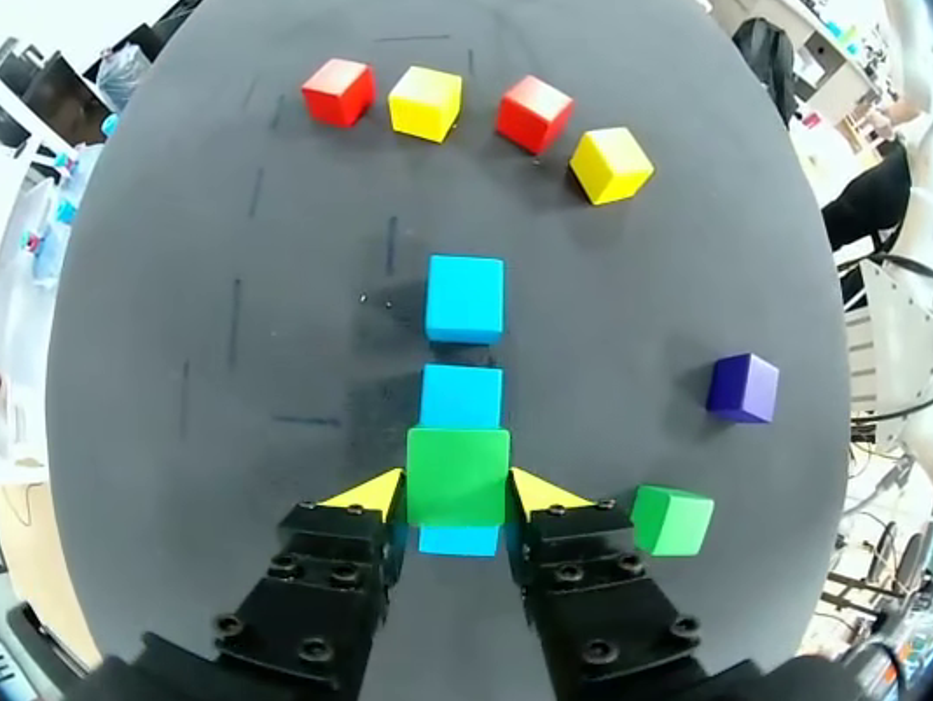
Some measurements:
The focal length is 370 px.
To crop away whatever lies beyond the green cube at (x=456, y=465), on the side opposite the purple cube at (x=743, y=380), which edge of the image would you trim, left or right? left
Which way would a fan aimed from the purple cube at (x=743, y=380) at the yellow cube at (x=425, y=100) push the air, left or right as seen by the camera? left
